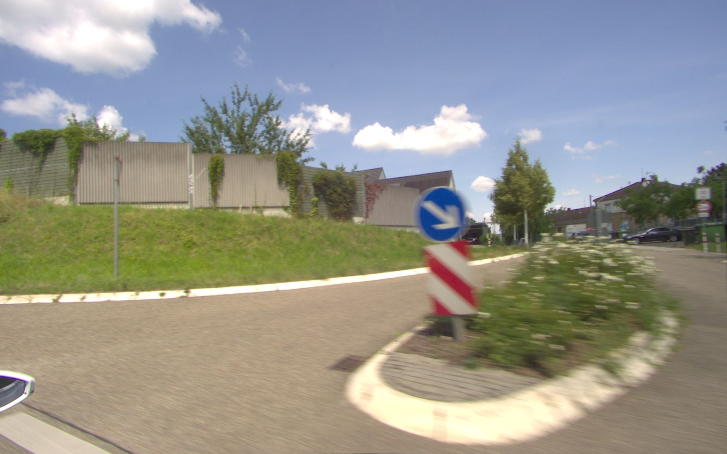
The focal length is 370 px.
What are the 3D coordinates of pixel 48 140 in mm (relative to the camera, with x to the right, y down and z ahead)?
(-15108, -4309, 17782)

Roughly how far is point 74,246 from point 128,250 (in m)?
1.97

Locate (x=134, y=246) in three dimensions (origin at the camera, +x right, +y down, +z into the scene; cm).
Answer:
(-849, 44, 1379)

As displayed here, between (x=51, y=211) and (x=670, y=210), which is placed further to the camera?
(x=670, y=210)

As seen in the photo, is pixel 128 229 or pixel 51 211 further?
pixel 51 211

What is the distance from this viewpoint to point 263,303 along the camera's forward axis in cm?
779

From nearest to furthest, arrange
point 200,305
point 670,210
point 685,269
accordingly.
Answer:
point 200,305
point 685,269
point 670,210

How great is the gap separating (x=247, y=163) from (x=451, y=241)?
17197 millimetres

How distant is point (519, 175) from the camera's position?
27336 millimetres

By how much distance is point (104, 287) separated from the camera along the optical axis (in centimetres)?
837

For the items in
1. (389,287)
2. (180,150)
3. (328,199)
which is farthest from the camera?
(328,199)

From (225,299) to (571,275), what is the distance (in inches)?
268

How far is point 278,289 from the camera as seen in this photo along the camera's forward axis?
936 centimetres

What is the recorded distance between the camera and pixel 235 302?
7.82 meters

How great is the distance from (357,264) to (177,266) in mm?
6142

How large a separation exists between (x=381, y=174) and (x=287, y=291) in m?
42.9

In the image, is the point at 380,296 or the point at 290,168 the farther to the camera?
the point at 290,168

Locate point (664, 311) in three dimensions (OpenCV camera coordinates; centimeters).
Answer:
(452, 113, 559)

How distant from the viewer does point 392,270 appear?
1222cm

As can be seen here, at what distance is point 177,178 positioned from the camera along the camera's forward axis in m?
18.5

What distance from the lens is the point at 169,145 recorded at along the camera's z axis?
18.5 meters

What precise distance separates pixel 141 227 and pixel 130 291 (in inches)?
311

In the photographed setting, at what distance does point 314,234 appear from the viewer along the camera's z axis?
18074mm
